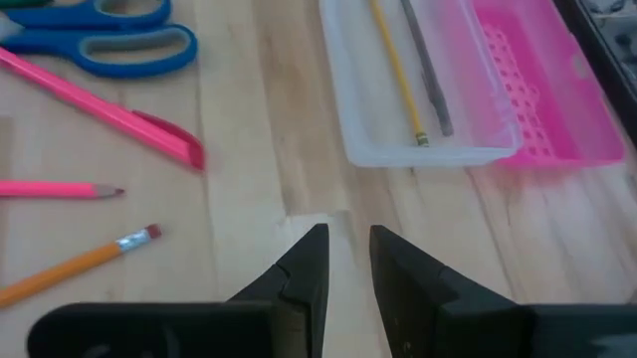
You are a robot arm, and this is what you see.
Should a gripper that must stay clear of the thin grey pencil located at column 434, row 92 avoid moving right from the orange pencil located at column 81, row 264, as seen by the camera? yes
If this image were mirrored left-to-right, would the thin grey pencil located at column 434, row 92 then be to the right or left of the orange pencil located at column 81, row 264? left
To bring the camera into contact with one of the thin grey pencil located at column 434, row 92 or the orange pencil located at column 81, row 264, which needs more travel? the thin grey pencil
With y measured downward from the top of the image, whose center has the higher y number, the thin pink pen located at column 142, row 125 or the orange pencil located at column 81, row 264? the orange pencil
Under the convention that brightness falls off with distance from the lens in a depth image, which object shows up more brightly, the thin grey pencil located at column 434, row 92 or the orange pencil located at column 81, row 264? the orange pencil
